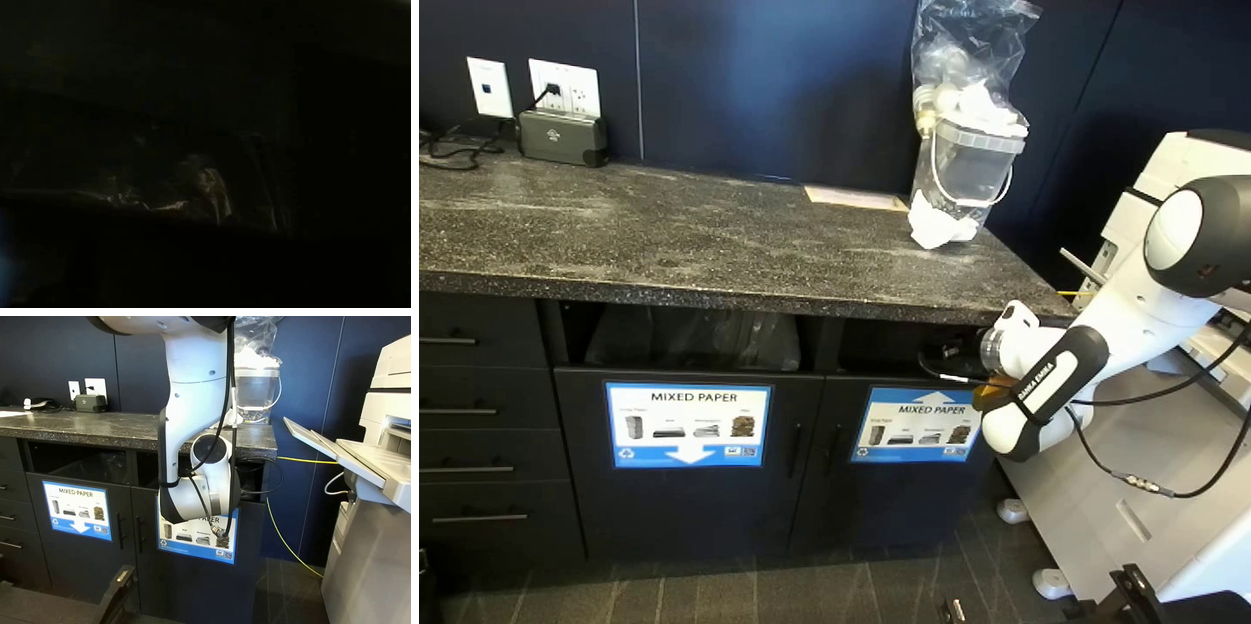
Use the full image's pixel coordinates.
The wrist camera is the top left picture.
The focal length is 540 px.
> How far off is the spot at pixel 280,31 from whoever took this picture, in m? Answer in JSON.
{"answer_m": 0.106}
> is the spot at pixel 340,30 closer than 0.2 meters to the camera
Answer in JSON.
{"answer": true}
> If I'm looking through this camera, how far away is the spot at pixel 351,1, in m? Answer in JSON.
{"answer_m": 0.099}
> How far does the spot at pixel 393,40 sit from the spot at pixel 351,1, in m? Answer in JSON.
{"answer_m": 0.015}
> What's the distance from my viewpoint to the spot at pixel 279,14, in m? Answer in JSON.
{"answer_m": 0.102}
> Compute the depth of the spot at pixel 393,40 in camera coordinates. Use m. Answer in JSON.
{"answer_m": 0.108}
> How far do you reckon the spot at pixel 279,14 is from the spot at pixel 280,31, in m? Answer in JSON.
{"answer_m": 0.004}
